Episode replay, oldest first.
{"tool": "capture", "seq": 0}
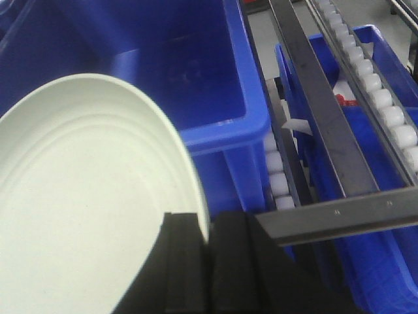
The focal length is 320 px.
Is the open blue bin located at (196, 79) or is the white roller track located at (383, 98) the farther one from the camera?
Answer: The open blue bin, it's more distant.
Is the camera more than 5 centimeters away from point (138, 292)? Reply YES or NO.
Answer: YES
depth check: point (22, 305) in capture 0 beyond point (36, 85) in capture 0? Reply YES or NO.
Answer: NO
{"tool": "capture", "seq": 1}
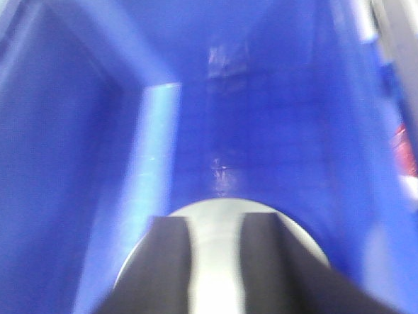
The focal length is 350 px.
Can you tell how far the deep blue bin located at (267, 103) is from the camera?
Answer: It's about 48.2 centimeters away.
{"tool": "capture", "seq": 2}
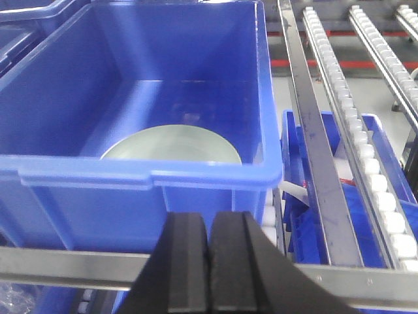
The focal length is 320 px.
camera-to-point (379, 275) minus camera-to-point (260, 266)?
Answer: 28.3 centimeters more distance.
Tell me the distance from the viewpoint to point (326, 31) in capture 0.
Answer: The camera is 61.3 centimeters from point (326, 31) in capture 0.
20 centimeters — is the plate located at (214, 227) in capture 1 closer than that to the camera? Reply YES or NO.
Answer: NO
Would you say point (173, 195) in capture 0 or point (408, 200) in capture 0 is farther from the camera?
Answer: Probably point (408, 200) in capture 0.
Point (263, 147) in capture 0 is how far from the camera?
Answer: Its depth is about 32.3 centimeters.
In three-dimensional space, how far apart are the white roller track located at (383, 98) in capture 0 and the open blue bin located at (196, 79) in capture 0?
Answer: I get 30.3 centimeters.
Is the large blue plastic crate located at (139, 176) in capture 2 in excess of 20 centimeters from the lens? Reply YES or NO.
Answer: YES
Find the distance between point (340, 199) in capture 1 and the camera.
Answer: 36.2 centimeters or so.
